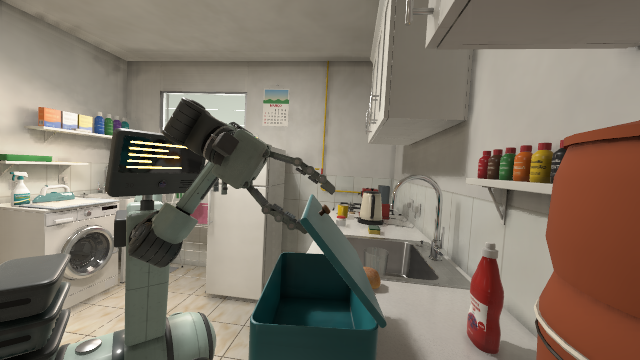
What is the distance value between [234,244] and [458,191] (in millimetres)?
1919

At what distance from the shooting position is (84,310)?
2.06 meters

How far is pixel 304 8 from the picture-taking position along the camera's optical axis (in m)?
1.86

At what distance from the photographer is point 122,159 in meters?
0.66

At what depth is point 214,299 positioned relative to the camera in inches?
91.68

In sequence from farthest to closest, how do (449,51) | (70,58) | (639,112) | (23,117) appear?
(70,58) > (23,117) > (449,51) > (639,112)

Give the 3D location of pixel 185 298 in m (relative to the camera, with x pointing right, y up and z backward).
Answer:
(-1.248, -1.099, -2.319)

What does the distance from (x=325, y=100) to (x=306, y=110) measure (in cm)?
23.9

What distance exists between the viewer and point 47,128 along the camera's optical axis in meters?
2.13

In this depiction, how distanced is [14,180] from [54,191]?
0.51m

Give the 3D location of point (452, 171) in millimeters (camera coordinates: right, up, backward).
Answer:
(599, 38, -1131)

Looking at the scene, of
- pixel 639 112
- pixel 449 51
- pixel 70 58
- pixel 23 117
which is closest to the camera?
pixel 639 112

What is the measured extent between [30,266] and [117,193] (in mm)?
310

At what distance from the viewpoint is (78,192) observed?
2.59m

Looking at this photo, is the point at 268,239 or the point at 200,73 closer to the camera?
the point at 268,239

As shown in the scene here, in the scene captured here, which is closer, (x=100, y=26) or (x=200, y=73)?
(x=100, y=26)

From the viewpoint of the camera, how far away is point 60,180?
7.942 ft

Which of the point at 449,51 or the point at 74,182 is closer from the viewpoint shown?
the point at 449,51

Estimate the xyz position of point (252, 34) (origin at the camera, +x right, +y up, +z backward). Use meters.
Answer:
(-0.613, 1.321, -2.269)

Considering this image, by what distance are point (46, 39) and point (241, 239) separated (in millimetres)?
2517

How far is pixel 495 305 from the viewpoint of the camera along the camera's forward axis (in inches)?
20.09

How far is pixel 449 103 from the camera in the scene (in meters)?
1.01

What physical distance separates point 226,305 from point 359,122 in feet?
7.27
